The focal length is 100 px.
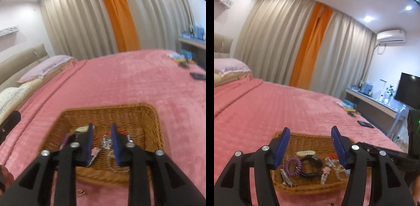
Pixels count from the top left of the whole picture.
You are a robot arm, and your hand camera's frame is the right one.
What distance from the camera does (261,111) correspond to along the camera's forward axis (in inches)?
18.04

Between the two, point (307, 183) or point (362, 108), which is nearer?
point (307, 183)

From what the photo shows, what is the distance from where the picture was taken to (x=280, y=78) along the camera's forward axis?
1.77 metres

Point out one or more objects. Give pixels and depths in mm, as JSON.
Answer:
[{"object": "pink bed", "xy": [239, 114], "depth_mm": 351}, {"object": "cream coil", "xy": [305, 153], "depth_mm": 249}, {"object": "wicker basket", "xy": [304, 139], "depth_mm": 293}]

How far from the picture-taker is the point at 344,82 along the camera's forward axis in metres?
2.18

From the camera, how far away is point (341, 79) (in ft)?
7.11

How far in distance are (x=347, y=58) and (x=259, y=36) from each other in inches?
78.02

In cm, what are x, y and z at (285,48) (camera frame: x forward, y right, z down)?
(161.3, -58.4, -105.9)

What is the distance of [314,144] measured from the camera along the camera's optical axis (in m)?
0.30

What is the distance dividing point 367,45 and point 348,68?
999mm

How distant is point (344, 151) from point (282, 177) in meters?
0.19

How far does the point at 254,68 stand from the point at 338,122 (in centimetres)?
186.5

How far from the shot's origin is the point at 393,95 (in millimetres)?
1465

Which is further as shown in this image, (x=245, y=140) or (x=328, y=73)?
(x=328, y=73)

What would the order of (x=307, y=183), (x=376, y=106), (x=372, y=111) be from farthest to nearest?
(x=372, y=111) → (x=376, y=106) → (x=307, y=183)

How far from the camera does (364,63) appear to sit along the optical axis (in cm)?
219.5

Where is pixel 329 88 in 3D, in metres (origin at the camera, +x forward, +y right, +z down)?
(2.151, 0.289, -0.323)

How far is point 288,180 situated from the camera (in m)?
0.16
